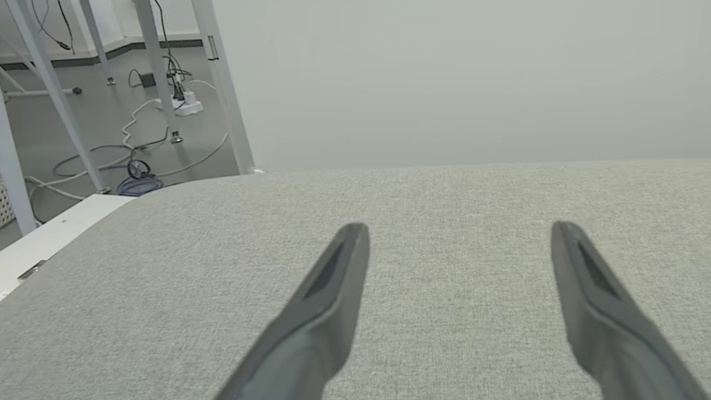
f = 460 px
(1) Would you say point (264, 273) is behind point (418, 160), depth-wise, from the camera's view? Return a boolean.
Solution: false
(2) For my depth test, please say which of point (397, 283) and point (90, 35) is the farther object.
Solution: point (90, 35)
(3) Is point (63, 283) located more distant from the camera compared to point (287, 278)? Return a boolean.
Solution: true
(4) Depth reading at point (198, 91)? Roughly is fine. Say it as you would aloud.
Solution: two thousand two hundred twenty-eight millimetres
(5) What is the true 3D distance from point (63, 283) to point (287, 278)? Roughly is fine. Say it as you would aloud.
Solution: one hundred ninety millimetres
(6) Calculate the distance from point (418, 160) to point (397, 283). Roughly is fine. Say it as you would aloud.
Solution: four hundred sixty-six millimetres
